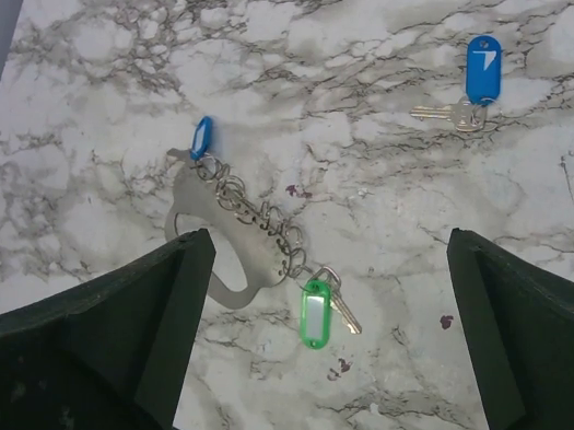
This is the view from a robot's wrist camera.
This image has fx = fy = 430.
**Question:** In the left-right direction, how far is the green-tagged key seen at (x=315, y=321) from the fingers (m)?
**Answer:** Left 0.015 meters

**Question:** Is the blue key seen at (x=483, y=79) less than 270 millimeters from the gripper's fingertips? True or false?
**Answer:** True

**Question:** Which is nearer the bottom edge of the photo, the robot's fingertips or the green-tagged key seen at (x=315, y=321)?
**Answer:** The green-tagged key seen at (x=315, y=321)

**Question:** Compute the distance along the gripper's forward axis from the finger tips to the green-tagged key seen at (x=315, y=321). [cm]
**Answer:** Roughly 4.5 centimeters

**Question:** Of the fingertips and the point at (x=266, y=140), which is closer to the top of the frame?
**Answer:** The point at (x=266, y=140)

